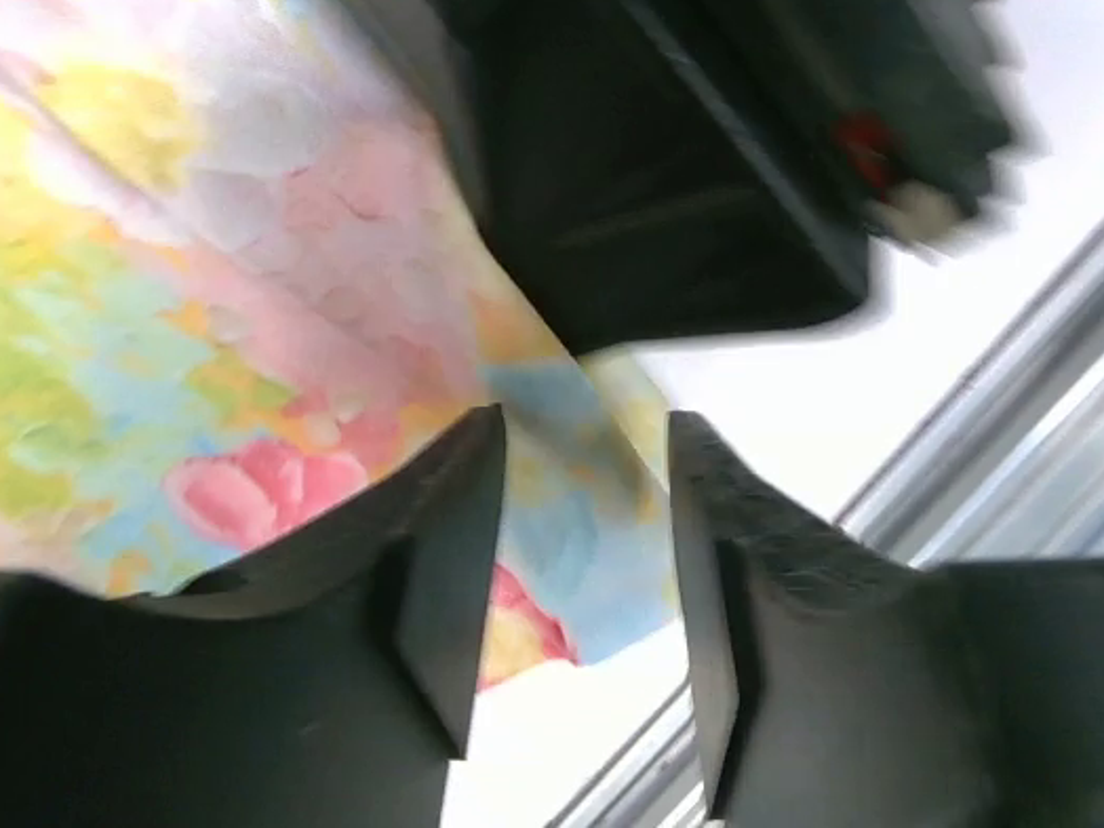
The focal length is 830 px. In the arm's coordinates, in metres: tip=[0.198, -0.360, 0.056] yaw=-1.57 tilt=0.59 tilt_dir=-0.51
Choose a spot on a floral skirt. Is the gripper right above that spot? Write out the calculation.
Floral skirt: at (224, 296)
Going straight down, the gripper lands at: (569, 398)
Offset right in the image ≈ -0.059 m
Offset up in the image ≈ 0.023 m
Image right, in the arm's axes = (cos(yaw), sin(yaw)) = (cos(-1.57), sin(-1.57)) = (0.001, -1.000)
Image up, in the arm's axes = (-sin(yaw), cos(yaw)) = (1.000, 0.001)
Move = offset right * image right + offset up * image up = -0.059 * (0.001, -1.000) + 0.023 * (1.000, 0.001) = (0.023, 0.059) m
New position = tip + move = (0.198, -0.360) + (0.023, 0.059) = (0.221, -0.301) m
Length of the move = sqrt(0.023^2 + 0.059^2) = 0.063 m
Lined up (within 0.02 m)? 0.063 >= 0.02, so no
